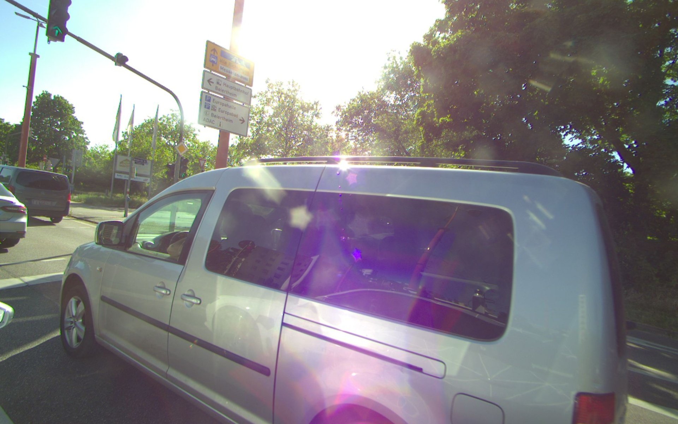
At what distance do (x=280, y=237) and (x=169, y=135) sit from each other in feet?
135

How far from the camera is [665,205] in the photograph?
594 inches

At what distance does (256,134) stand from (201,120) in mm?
22193

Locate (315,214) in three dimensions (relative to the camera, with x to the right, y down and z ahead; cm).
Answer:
(-14, -4, 197)

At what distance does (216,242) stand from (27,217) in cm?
688

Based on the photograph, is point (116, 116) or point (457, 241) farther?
point (116, 116)

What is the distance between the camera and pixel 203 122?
41.0 feet

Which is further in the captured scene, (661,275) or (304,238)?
(304,238)

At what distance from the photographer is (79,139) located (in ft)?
190

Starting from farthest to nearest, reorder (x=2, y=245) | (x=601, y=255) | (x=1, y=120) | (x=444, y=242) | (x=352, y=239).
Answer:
(x=1, y=120) > (x=2, y=245) > (x=352, y=239) > (x=444, y=242) > (x=601, y=255)

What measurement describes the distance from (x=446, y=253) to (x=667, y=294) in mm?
733

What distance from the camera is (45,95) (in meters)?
53.7

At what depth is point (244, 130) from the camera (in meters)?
13.7

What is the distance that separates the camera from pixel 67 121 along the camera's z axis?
177 ft

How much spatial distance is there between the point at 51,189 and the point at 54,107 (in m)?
55.5

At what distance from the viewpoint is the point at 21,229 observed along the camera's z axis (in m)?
7.09

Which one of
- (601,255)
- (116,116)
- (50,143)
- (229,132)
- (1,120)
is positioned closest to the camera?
(601,255)

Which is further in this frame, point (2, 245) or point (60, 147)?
point (60, 147)

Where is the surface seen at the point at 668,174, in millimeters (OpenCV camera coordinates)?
(8817, -1204, 9349)

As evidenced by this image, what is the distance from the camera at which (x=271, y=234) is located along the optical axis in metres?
2.35

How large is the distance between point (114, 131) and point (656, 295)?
40237mm

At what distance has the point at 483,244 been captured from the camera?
1.44 m

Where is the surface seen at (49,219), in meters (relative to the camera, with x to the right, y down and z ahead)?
(-12.09, -0.06, 14.48)
